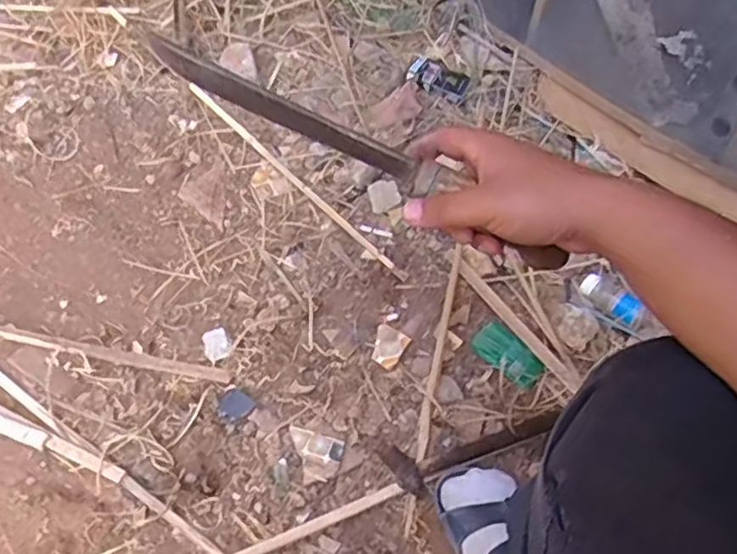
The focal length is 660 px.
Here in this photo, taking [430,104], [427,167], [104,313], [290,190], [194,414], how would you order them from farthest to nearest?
[430,104], [290,190], [104,313], [194,414], [427,167]

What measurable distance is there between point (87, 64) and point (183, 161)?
11.24 inches

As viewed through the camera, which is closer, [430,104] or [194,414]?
[194,414]

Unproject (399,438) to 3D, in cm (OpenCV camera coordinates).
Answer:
(3.9, 20.3, 83.7)

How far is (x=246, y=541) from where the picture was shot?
2.444ft

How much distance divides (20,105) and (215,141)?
347 mm

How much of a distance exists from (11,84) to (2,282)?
42.0cm

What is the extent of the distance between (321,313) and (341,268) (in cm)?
8.5

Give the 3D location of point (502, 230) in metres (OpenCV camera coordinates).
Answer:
(0.087, -0.030, 0.432)

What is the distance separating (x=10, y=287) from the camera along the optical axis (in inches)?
37.33

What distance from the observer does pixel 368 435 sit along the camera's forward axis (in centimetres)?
83.6

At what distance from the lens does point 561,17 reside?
1.105 m

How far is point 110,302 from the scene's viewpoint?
3.116 feet

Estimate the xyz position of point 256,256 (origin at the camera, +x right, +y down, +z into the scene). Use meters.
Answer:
(-0.166, -0.031, 0.985)

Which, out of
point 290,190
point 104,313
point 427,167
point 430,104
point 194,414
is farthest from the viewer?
point 430,104

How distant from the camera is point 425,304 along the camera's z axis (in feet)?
3.140

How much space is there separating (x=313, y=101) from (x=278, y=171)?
0.549 feet

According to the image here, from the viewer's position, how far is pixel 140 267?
3.234ft

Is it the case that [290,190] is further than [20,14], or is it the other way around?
[20,14]

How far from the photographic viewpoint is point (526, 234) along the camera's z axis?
427 mm

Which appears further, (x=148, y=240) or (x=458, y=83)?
(x=458, y=83)

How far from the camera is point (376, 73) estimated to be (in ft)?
3.914

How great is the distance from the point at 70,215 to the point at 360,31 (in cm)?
62.0
